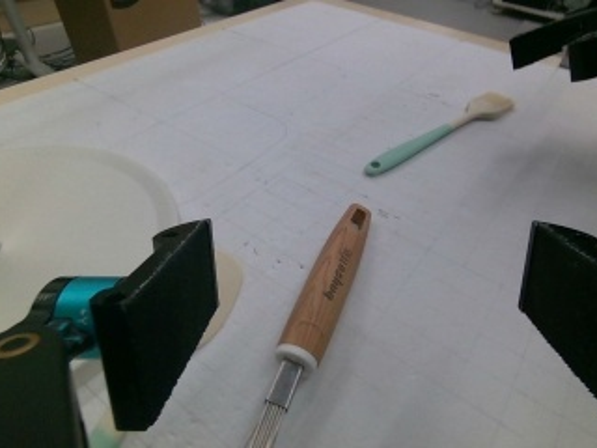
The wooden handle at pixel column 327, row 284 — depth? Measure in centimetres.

20.7cm

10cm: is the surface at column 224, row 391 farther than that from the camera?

yes

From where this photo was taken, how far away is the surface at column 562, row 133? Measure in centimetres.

36.3cm

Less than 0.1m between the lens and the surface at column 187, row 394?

no

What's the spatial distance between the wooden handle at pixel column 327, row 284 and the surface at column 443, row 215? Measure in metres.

0.118m

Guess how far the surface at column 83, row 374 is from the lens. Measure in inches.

7.7in

